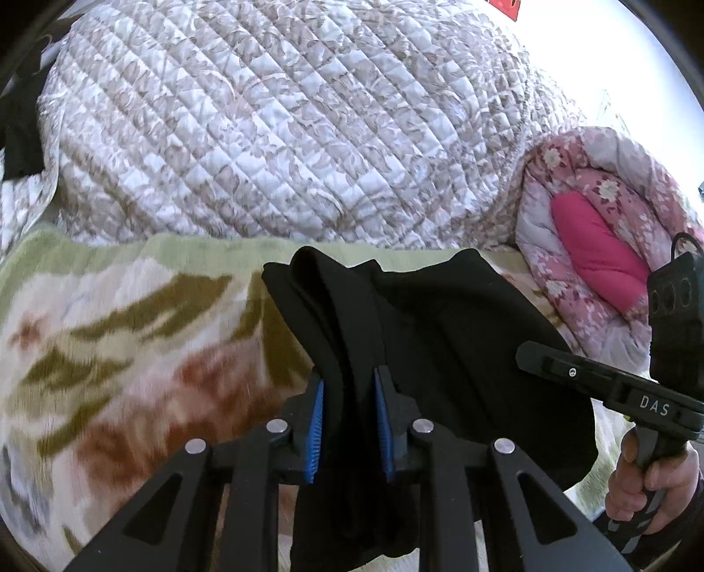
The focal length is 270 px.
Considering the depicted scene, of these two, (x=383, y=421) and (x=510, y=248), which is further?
(x=510, y=248)

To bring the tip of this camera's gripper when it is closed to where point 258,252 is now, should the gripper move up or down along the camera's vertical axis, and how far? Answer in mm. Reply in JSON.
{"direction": "up", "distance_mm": 95}

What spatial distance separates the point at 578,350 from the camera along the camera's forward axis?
0.321 m

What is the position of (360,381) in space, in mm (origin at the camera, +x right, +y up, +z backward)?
(5, -34, -111)

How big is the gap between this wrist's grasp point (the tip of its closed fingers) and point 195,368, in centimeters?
14.6

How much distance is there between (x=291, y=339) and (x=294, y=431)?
18.3 centimetres

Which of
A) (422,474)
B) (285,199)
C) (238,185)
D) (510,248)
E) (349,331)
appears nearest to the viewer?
(422,474)

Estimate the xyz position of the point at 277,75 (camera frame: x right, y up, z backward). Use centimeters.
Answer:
(-9.3, 30.2, -25.6)

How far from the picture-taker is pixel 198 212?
0.313 metres

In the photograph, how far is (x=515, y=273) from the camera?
0.440 m

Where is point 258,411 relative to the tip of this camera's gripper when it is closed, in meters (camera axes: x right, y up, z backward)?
(-0.068, -0.048, -0.054)

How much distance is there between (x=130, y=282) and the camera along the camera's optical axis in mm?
206

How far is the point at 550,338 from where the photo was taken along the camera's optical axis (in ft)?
0.470

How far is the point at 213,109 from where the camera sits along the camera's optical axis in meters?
0.250

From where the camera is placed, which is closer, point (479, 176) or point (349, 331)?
point (349, 331)

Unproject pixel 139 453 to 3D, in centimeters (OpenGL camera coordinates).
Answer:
(-16.0, -11.6, -13.5)

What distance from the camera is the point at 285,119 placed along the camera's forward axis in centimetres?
29.4

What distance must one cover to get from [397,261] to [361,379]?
0.288 meters

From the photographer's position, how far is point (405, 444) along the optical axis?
71mm

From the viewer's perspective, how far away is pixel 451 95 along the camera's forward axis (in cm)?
29.0

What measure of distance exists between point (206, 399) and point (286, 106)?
354mm

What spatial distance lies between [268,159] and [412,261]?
25.1 centimetres

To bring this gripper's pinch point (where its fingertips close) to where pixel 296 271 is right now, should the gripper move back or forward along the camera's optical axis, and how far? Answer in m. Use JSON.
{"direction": "forward", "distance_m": 0.025}

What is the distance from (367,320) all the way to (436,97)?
0.364 meters

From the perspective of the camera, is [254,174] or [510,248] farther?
[510,248]

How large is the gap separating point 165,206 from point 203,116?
5.08 inches

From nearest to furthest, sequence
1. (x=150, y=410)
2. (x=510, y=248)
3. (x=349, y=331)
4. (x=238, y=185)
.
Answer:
(x=349, y=331) < (x=150, y=410) < (x=238, y=185) < (x=510, y=248)
